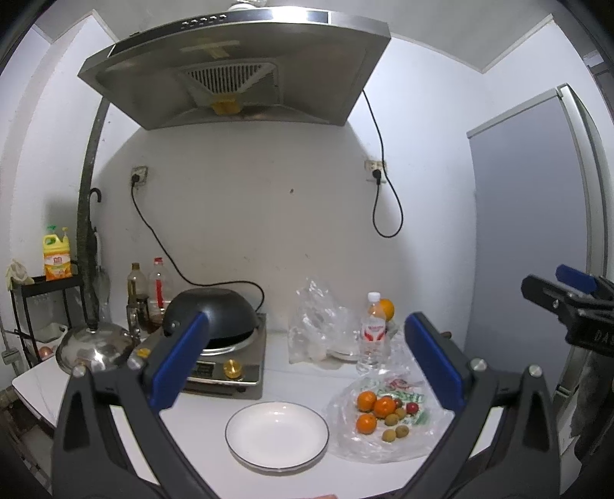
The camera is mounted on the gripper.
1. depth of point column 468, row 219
Roughly 92.1 cm.
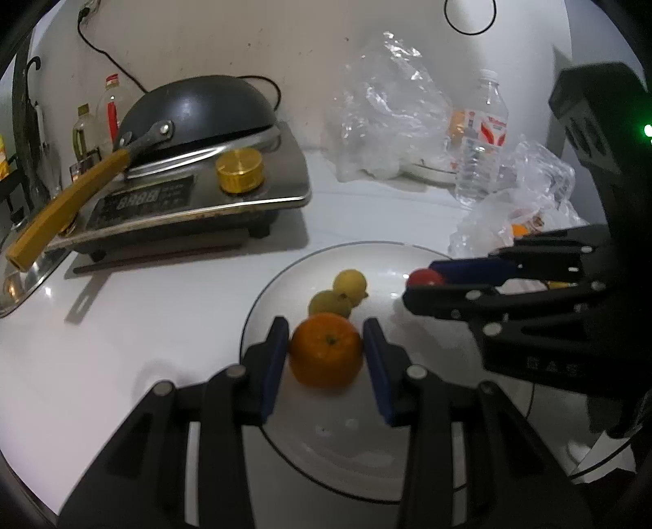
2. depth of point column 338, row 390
Roughly 12.6 cm.
